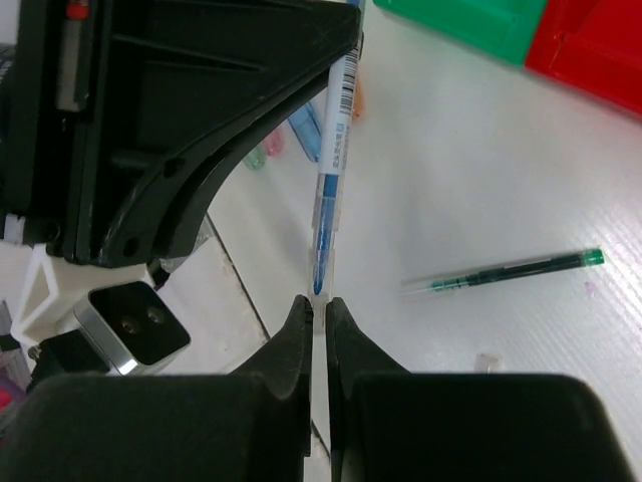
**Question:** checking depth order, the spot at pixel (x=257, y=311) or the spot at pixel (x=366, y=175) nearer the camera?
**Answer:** The spot at pixel (x=366, y=175).

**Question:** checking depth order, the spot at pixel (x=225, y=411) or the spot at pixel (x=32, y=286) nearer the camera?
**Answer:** The spot at pixel (x=225, y=411).

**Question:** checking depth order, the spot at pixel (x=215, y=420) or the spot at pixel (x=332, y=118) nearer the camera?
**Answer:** The spot at pixel (x=215, y=420).

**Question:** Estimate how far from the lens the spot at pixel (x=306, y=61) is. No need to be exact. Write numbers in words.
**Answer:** Thirteen centimetres.

